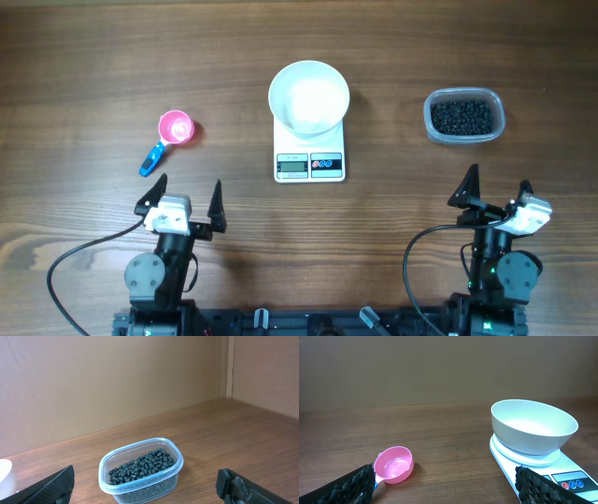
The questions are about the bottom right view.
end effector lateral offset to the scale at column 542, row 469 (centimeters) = 18.2 to the right
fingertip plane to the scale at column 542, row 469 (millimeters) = 150
